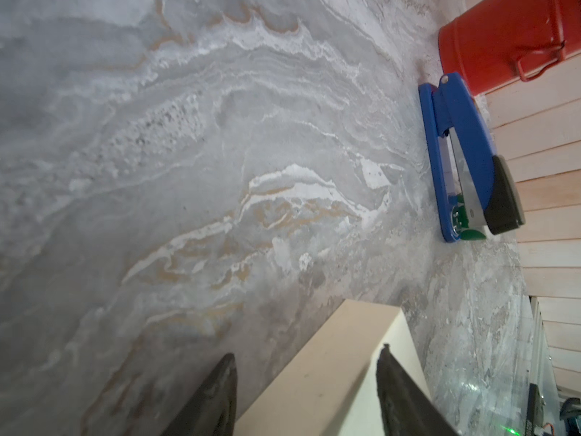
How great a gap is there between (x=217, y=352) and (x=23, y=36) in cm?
11.1

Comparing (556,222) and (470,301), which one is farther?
(556,222)

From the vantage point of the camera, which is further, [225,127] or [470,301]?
[470,301]

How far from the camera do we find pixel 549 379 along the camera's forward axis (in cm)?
54.4

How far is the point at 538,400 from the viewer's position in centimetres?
40.9

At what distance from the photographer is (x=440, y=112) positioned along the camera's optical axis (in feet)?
0.756

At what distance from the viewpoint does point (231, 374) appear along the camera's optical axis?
0.284ft

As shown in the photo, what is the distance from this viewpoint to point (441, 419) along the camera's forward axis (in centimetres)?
5.9

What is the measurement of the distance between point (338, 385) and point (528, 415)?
543 mm

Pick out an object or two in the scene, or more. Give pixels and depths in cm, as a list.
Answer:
- blue stapler [462, 159]: 22.4 cm

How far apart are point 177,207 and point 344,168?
102 mm

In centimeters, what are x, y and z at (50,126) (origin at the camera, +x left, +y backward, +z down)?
(7.0, -7.7, -2.5)

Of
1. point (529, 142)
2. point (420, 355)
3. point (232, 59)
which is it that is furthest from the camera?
point (529, 142)

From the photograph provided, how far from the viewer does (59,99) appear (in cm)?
7.9

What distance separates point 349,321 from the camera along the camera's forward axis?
124 mm

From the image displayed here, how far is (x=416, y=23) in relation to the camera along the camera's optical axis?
253mm

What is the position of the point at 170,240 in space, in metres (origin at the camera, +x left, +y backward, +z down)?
(0.043, -0.092, 0.008)

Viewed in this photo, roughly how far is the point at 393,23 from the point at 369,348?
10.01 inches
